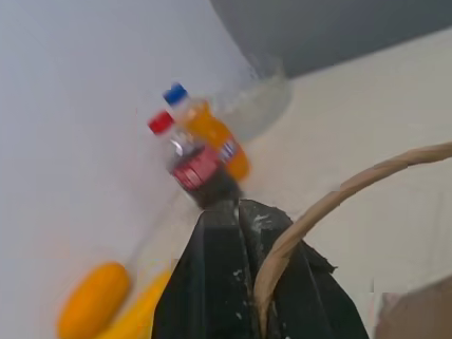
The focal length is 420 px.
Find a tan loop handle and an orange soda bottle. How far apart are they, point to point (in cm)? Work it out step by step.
Tan loop handle: pixel (271, 266), depth ~ 6.5 cm
Orange soda bottle: pixel (191, 113), depth ~ 53.4 cm
Offset across the image ~ 10.0 cm
Depth offset = 53.4 - 6.5 = 46.9 cm
Distance = sqrt(offset across the image**2 + depth offset**2) = sqrt(10.0**2 + 46.9**2) = 48.0 cm
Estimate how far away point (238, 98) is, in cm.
74.6
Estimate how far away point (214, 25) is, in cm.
79.1
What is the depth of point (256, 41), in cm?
80.7
